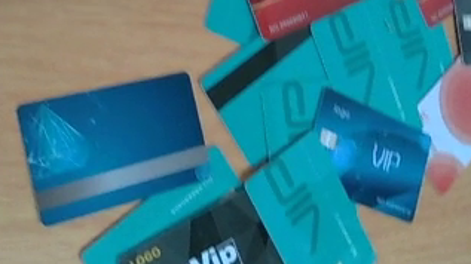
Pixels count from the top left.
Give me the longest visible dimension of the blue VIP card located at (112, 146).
approximately 85 millimetres
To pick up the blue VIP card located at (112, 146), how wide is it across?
approximately 52 millimetres
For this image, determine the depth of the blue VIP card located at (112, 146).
approximately 265 millimetres
